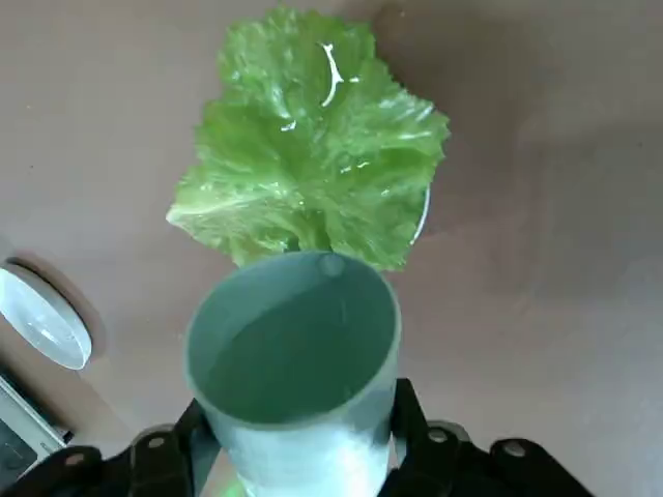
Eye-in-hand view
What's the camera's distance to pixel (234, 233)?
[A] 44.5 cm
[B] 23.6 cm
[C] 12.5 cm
B
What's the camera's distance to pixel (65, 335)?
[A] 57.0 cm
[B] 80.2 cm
A
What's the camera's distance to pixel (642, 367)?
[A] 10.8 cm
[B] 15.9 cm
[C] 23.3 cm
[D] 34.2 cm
C
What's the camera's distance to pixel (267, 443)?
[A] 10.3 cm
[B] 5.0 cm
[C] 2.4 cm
A
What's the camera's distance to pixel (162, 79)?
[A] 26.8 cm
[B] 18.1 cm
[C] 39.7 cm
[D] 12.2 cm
A
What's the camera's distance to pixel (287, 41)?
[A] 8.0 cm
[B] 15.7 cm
B
